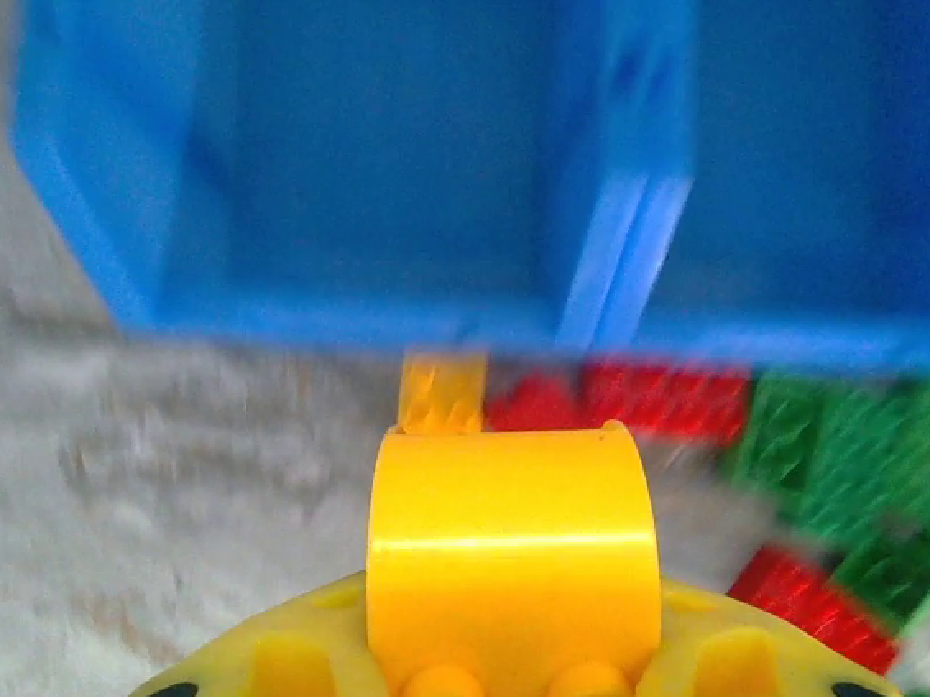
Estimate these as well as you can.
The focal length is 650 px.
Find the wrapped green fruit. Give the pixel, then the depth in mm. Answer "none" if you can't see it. none
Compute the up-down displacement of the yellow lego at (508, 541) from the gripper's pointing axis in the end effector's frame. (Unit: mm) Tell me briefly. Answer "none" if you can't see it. Looks like 26 mm up.
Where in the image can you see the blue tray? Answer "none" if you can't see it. (362, 178)
